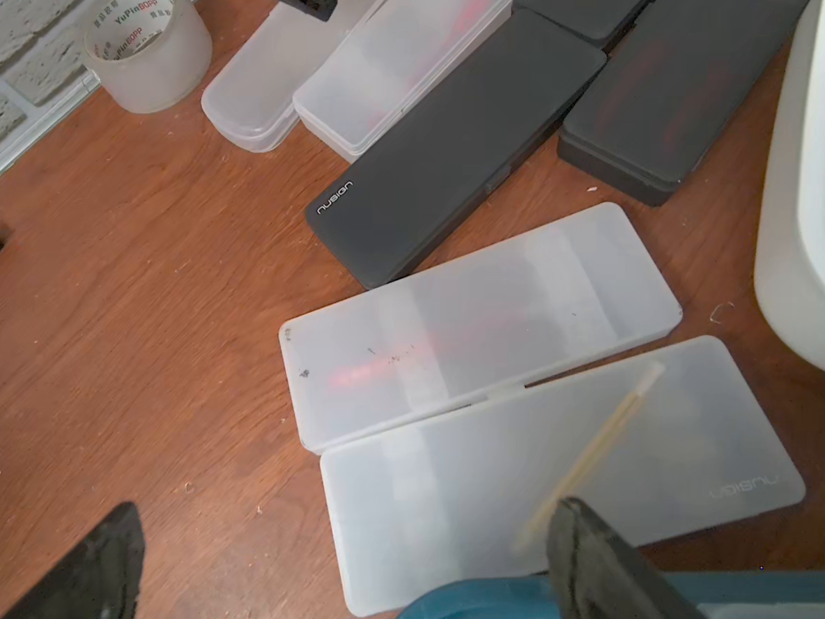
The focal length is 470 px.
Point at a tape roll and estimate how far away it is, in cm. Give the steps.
Pixel: (171, 40)
Opposite edges: (97, 75), (199, 16)
Size in pixels = √((199 - 97)² + (75 - 16)²) = 118 px
Real size ≈ 9.1 cm
Distance from the camera = focal length · real size / size in pixels = 470 · 9.1 / 118 = 36.2 cm
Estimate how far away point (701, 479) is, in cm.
20.0
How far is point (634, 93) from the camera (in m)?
0.267
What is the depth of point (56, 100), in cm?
48.2
